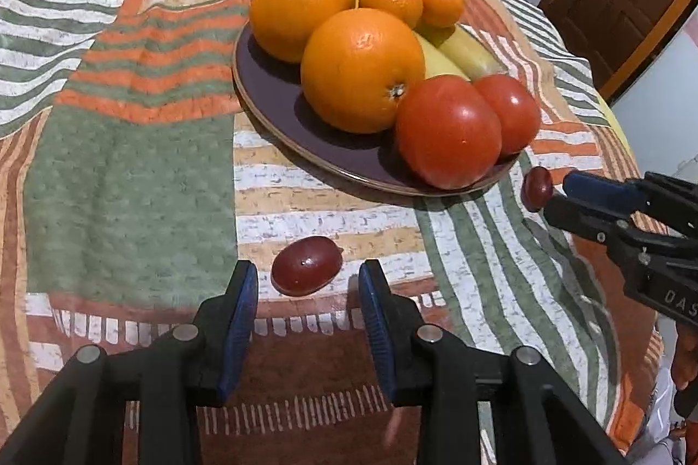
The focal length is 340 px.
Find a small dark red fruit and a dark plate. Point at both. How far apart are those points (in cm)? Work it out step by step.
Small dark red fruit: pixel (308, 264), depth ≈ 12.4 cm
Dark plate: pixel (269, 87), depth ≈ 17.6 cm
Difference in the image plane ≈ 8.5 cm
Depth difference = 17.6 - 12.4 = 5.2 cm
Distance = sqrt(difference in the image plane^2 + depth difference^2) = sqrt(8.5^2 + 5.2^2) = 10.0 cm
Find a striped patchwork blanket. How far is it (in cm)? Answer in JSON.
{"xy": [81, 178], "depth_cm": 13.0}
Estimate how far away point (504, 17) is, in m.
0.297
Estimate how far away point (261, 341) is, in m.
0.116
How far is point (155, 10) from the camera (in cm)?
21.2
